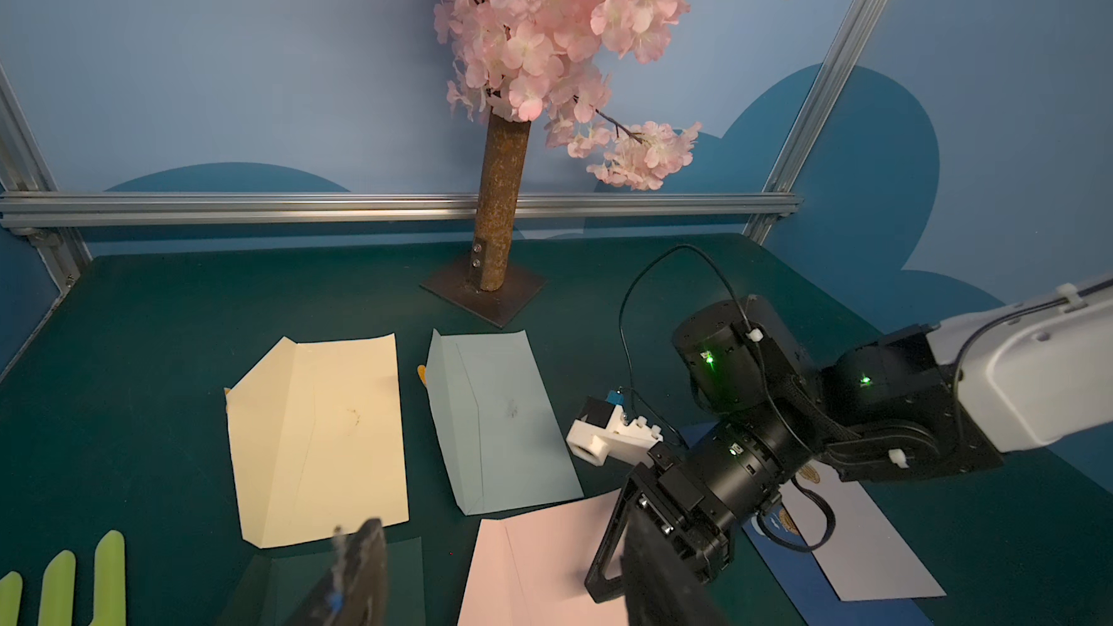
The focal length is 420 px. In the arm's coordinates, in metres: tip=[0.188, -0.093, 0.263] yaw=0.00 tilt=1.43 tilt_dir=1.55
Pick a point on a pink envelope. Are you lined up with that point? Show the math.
Pink envelope: at (536, 551)
Spot straight below the gripper: below the picture
Gap right in the picture ≈ 0.061 m
Gap up in the picture ≈ 0.114 m
Picture right, in the arm's axes = (cos(yaw), sin(yaw)) = (cos(0.00), sin(0.00)) = (1.000, 0.000)
Picture up, in the arm's axes = (-sin(yaw), cos(yaw)) = (0.000, 1.000)
Move = gap right × picture right + gap up × picture up = 0.061 × (1.000, 0.000) + 0.114 × (0.000, 1.000) = (0.061, 0.114) m
New position = tip + move = (0.188, -0.093) + (0.061, 0.114) = (0.249, 0.021) m
Distance to move = √(0.061² + 0.114²) = 0.129 m
Lined up (within 0.02 m)? 0.129 ≥ 0.02, so no
